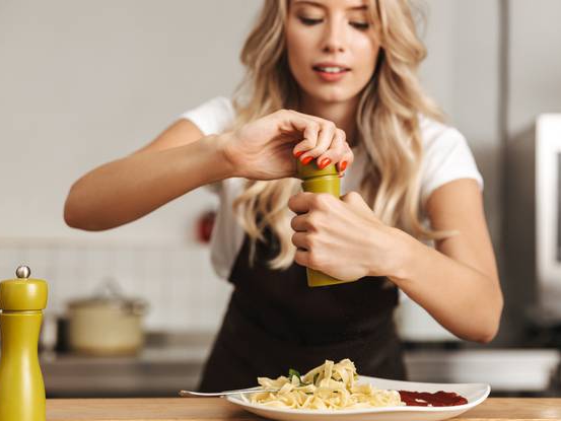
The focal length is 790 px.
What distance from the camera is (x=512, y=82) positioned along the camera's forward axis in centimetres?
317

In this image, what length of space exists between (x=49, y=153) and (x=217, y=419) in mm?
2431

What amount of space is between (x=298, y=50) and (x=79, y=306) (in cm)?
160

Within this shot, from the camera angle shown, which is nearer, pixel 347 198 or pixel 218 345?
pixel 347 198

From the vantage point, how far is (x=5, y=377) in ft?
3.04

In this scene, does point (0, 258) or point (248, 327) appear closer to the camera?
point (248, 327)

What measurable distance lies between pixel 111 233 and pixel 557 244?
1.74 metres

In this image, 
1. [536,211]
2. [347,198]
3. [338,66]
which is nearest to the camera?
[347,198]

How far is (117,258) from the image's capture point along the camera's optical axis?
3.24 meters

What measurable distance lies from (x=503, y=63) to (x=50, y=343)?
2.13m

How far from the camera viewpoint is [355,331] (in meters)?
1.61

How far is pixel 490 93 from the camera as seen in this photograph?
331 cm

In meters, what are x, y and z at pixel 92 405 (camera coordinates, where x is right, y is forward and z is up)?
(-0.28, 1.18, -0.29)

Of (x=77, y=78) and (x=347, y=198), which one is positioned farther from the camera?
(x=77, y=78)

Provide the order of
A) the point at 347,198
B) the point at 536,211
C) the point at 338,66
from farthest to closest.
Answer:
the point at 536,211 → the point at 338,66 → the point at 347,198

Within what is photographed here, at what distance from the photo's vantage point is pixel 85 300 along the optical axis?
286 centimetres

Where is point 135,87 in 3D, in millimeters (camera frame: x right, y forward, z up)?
(-603, 3274, 511)

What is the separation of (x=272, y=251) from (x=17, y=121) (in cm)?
198

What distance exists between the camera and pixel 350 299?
63.5 inches

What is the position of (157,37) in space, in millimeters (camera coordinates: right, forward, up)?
(-511, 3277, 722)

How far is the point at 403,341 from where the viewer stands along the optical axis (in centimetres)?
297

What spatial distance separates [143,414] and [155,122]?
2.29 meters

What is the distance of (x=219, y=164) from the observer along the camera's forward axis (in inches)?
48.9
